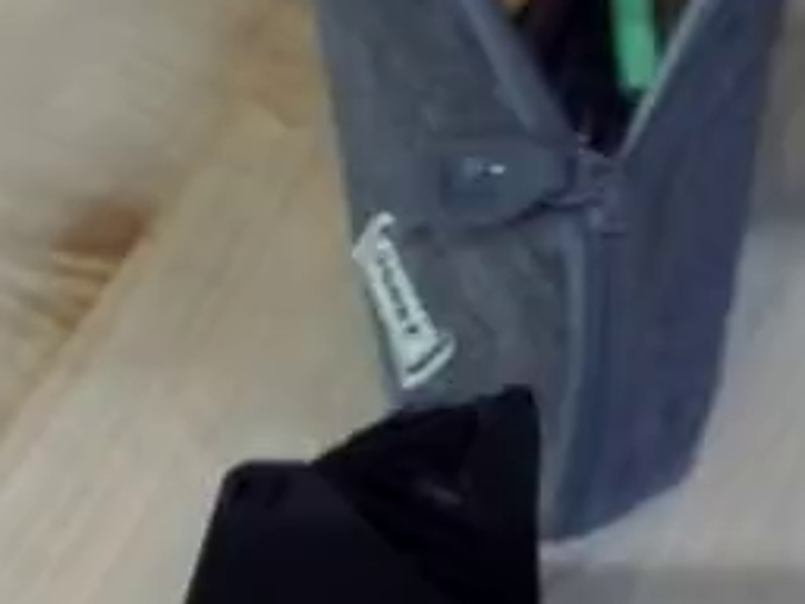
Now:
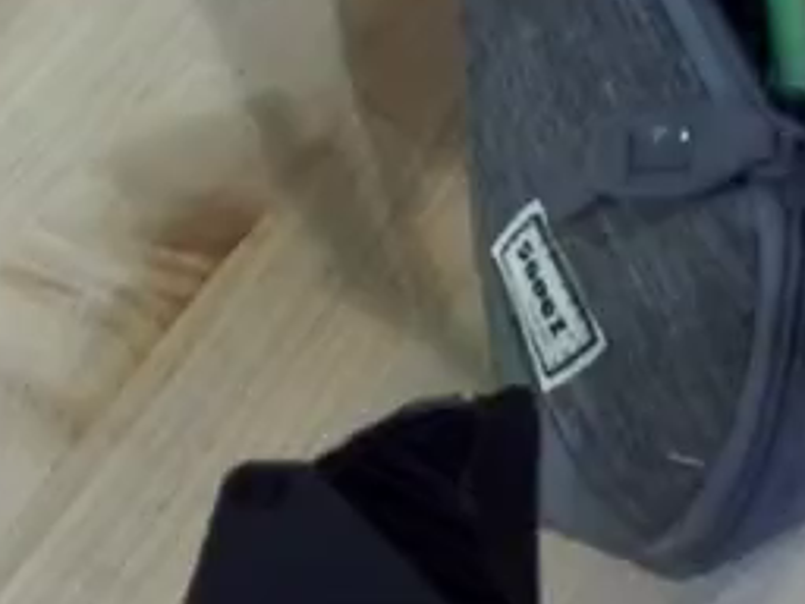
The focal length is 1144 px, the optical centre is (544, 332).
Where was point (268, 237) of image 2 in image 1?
[163, 236]
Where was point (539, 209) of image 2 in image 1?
[388, 220]
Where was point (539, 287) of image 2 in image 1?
[394, 293]
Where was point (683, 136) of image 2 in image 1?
[489, 167]
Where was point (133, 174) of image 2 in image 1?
[32, 182]
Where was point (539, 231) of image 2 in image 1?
[390, 240]
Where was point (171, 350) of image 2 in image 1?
[76, 351]
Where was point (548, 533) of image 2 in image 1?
hidden
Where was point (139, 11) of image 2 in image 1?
[30, 15]
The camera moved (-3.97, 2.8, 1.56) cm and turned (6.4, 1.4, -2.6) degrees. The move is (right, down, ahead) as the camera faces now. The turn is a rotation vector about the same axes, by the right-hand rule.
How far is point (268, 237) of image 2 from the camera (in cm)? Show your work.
Same point in image 1: (163, 236)
Lens distortion: small
Corrected for the turn = (163, 236) rotated by (-6.4, -1.4, 2.6) degrees = (135, 346)
Disparity in x = 135 - 268 = -133 px
Pixels from centre = 135 - 544 = -409 px
Depth = (focal length * move right - pixels from centre * move ahead) / disparity = (1144 * (-3.97) - (-409) * 1.56) / (-133) = (-4541.68 - (-638.04)) / (-133) = -3903.64 / (-133) = 29.4 cm
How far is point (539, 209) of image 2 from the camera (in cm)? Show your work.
Same point in image 1: (388, 220)
Lens distortion: small
Corrected for the turn = (388, 220) rotated by (-6.4, -1.4, 2.6) degrees = (363, 340)
Disparity in x = 363 - 539 = -176 px
Pixels from centre = 363 - 544 = -181 px
Depth = (focal length * move right - pixels from centre * move ahead) / disparity = (1144 * (-3.97) - (-181) * 1.56) / (-176) = (-4541.68 - (-282.36)) / (-176) = -4259.32 / (-176) = 24.2 cm
